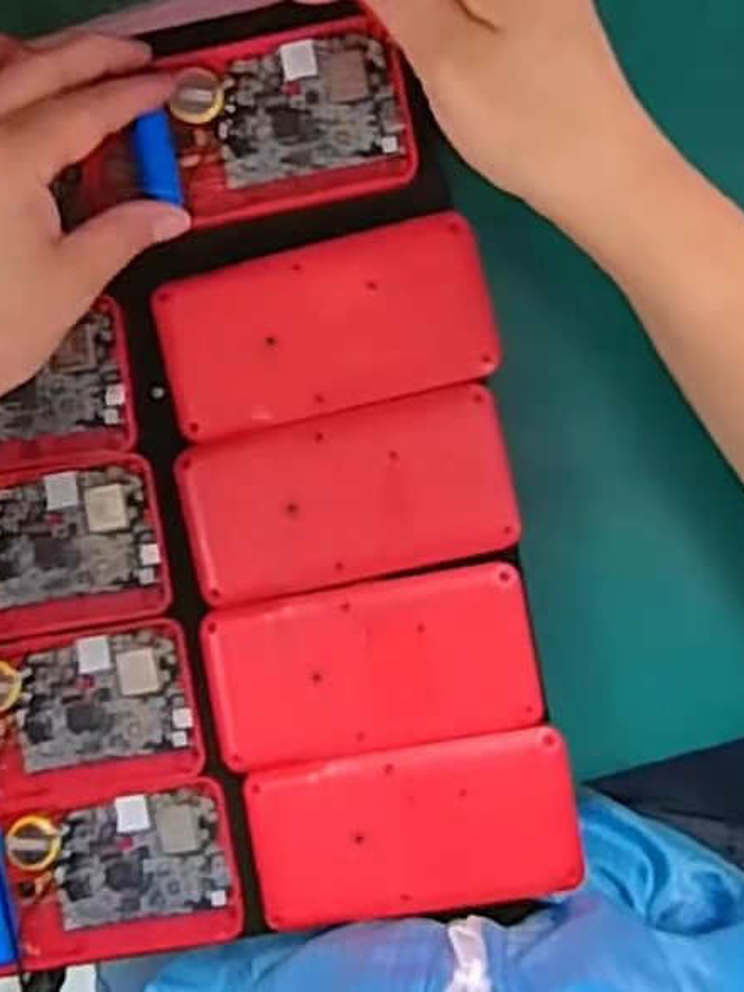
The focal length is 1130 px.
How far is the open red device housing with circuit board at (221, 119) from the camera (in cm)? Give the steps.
Edges: (54, 187), (410, 112)
True size: about 13.6 cm
Apparent size = sqrt((410 - 54)^2 + (187 - 112)^2) = 364 px
Distance from the camera = focal length * true size / apparent size = 1130 * 13.6 / 364 = 42.2 cm
